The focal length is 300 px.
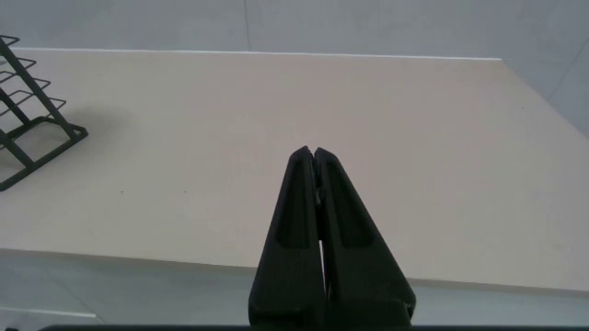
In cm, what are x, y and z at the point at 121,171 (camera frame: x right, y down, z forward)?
(-24.6, 1.0, 42.7)

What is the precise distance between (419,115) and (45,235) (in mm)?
571

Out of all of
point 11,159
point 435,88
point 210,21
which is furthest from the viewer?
point 210,21

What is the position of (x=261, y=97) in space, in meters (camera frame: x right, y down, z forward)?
(-0.059, -0.127, 0.569)

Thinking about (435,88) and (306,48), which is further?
(306,48)

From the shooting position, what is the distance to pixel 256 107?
1.787 ft

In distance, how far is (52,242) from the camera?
0.342 meters

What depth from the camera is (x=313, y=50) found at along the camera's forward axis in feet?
2.426

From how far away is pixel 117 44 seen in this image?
2.471 feet

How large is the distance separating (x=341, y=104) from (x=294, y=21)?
28.3 centimetres

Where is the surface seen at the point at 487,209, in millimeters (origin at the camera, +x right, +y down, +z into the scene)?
(246, 56, 373)

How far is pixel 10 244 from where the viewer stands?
0.342 metres

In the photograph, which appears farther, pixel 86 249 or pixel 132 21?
pixel 132 21

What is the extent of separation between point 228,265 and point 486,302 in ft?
0.921

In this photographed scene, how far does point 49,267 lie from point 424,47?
82.9 cm

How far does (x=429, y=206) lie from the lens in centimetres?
37.6

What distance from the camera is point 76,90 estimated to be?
0.606 meters

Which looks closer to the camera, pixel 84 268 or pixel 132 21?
pixel 84 268

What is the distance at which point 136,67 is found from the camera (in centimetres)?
68.3

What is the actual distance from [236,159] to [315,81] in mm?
272

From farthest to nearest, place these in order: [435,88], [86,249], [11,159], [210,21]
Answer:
[210,21]
[435,88]
[11,159]
[86,249]

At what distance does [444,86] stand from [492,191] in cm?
28.4

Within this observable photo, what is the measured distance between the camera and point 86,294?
1.318 feet
